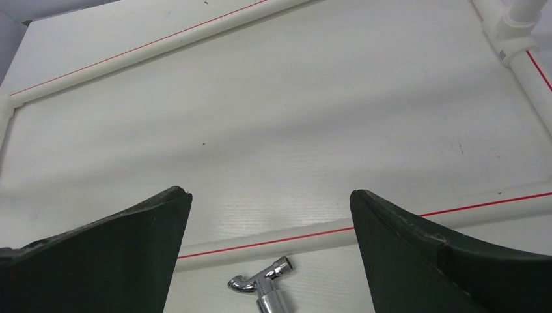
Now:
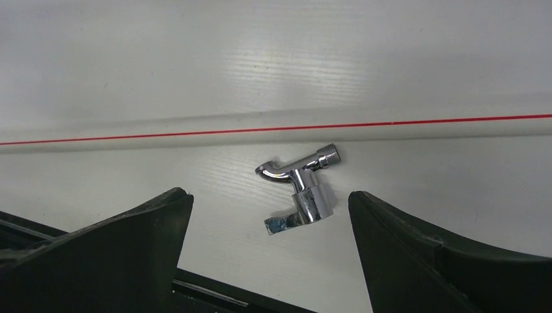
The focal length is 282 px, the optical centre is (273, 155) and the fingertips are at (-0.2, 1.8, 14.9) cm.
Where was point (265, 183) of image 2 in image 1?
[235, 295]
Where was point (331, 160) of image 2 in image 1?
[284, 269]
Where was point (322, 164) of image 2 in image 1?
[278, 273]
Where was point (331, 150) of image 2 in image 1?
[283, 261]
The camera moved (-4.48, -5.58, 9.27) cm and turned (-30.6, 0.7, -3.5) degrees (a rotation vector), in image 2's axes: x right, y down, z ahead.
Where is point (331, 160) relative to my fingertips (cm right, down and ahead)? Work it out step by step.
Match in image 1: (284, 269)
Lens distortion: small
Without the rotation = (284, 269) rotated by (30.6, -0.7, 3.5) degrees = (278, 113)
Shift in x = 278 − 331 = -53 px
Pixels from centre = 278 − 273 = 5 px
Depth = (focal length × move right − pixels from centre × move ahead) / shift = (282 × (-4.48) − 5 × 9.27) / (-53) = (-1263.36 − 46.35) / (-53) = -1309.71 / (-53) = 24.7 cm
Right of the camera = (x − centre x) × depth / focal length = (331 − 273) × 24.7 / 282 = 5.1 cm
Down from the camera = (y − centre y) × depth / focal length = (160 − 155) × 24.7 / 282 = 0.4 cm
Offset = (right, down, depth) − fingertips = (5.1, 0.4, 24.7) − (-0.2, 1.8, 14.9) = (5.3, -1.4, 9.8) cm
Between the fingers? no
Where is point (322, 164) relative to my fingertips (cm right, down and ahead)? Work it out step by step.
Match in image 1: (278, 273)
Lens distortion: small
Without the rotation = (278, 273) rotated by (30.6, -0.7, 3.5) degrees = (272, 116)
Shift in x = 272 − 322 = -50 px
Pixels from centre = 272 − 273 = -1 px
Depth = (focal length × move right − pixels from centre × move ahead) / shift = (282 × (-4.48) − (-1) × 9.27) / (-50) = (-1263.36 − (-9.27)) / (-50) = -1254.09 / (-50) = 25.1 cm
Right of the camera = (x − centre x) × depth / focal length = (322 − 273) × 25.1 / 282 = 4.4 cm
Down from the camera = (y − centre y) × depth / focal length = (164 − 155) × 25.1 / 282 = 0.8 cm
Offset = (right, down, depth) − fingertips = (4.4, 0.8, 25.1) − (-0.2, 1.8, 14.9) = (4.6, -1.0, 10.2) cm
Between the fingers? no
